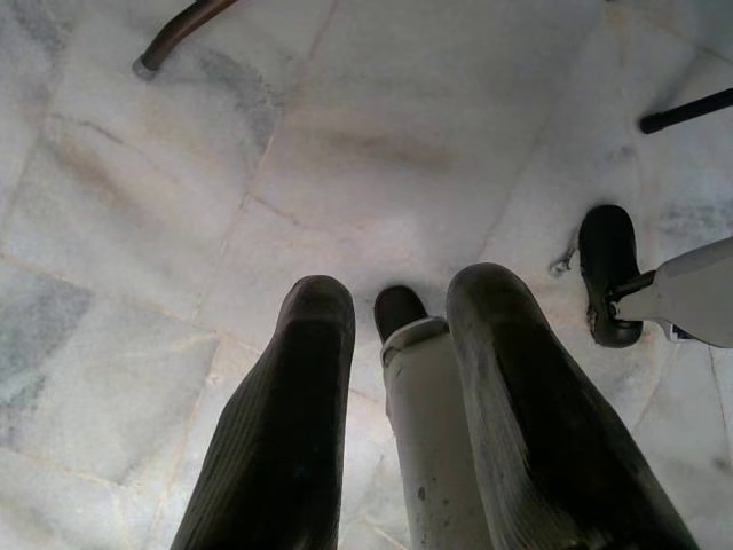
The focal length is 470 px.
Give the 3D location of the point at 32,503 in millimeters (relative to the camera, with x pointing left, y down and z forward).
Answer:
(471, 318, 642)

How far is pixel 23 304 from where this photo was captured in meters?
0.623

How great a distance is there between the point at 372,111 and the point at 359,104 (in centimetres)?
2.0

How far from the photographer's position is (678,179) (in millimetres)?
641

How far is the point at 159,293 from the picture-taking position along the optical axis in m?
0.627

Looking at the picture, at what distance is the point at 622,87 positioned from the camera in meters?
0.627

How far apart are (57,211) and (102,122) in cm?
13.4

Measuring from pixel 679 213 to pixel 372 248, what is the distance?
0.435 m

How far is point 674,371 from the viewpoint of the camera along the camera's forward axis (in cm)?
66.4

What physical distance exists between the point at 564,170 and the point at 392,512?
535 millimetres

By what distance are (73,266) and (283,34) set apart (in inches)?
16.50

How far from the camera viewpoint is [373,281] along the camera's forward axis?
2.076 ft

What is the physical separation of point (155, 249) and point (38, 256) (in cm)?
15.8

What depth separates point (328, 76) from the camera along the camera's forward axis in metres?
0.613

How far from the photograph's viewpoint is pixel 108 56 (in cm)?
60.5

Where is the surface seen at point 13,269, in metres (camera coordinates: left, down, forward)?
(0.483, -0.008, 0.620)

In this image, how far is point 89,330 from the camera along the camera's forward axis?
62.8cm

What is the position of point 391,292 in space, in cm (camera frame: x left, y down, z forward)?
(-2.8, 2.3, 62.3)
